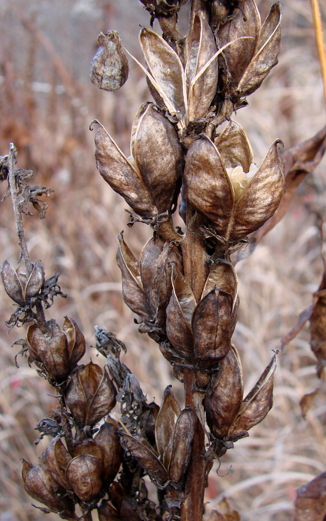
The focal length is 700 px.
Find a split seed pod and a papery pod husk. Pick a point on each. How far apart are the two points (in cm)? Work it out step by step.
Split seed pod: at (233, 183), depth ~ 13.4 cm
Papery pod husk: at (158, 155), depth ~ 13.3 cm
Offset in the image plane ~ 1.5 cm
Depth offset = 13.4 - 13.3 = 0.1 cm
Total distance = sqrt(offset in the image plane**2 + depth offset**2) = sqrt(1.5**2 + 0.1**2) = 1.5 cm
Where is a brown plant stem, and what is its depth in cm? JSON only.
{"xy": [17, 208], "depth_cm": 14.5}
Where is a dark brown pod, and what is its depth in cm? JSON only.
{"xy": [90, 394], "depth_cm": 15.2}
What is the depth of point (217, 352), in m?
0.133
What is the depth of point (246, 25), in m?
0.137
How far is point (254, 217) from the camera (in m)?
0.133
